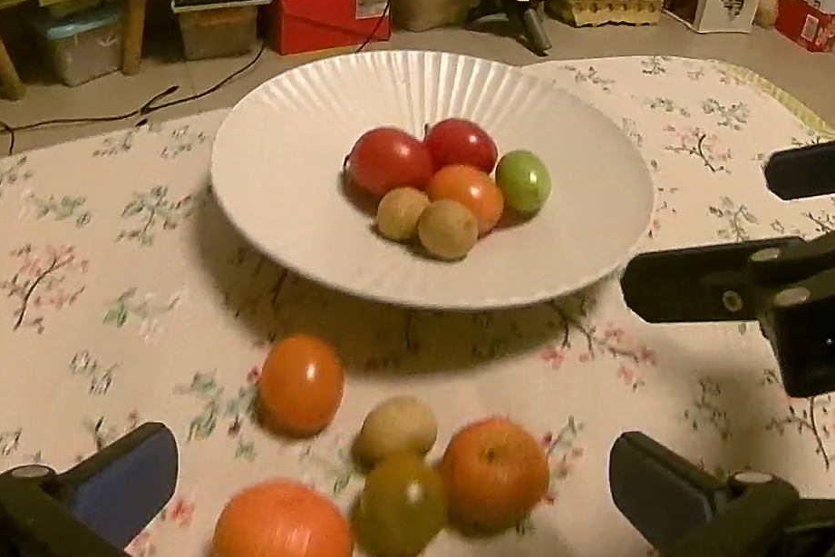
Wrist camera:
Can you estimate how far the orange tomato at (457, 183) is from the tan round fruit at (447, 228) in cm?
The distance from the tan round fruit at (447, 228) to the orange tomato at (457, 183) is 3 cm.
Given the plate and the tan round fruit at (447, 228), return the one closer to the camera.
When the plate and the tan round fruit at (447, 228) are compared by distance to the camera, the closer is the tan round fruit.
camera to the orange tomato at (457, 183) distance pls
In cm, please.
The estimated depth of the orange tomato at (457, 183) from the camera is 31 cm.
